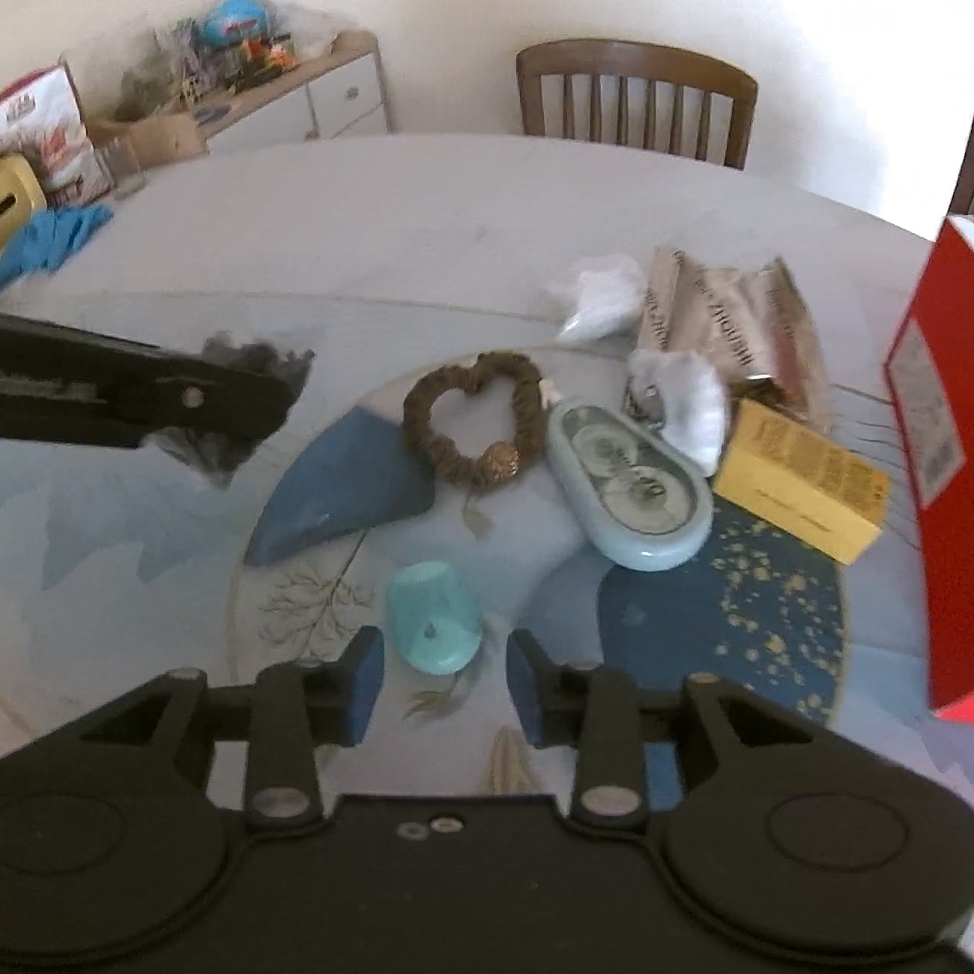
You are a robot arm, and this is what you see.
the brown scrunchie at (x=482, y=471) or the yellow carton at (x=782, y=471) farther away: The brown scrunchie.
